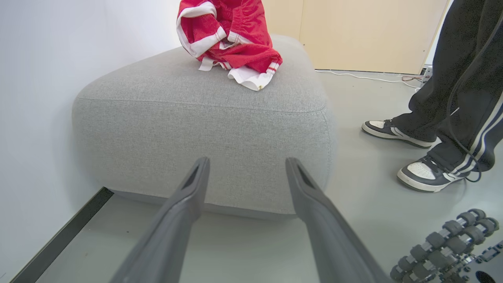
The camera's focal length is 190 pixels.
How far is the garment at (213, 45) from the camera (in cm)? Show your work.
Physical span: about 15.9 cm
Endpoints: (182, 45), (272, 45)
Span in pixels = 272 - 182 = 90 px
Depth = focal length * physical span / span in pixels = 190 * 15.9 / 90 = 33.6 cm
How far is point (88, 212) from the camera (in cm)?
46.6
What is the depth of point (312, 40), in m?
1.69
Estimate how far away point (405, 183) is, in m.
0.58
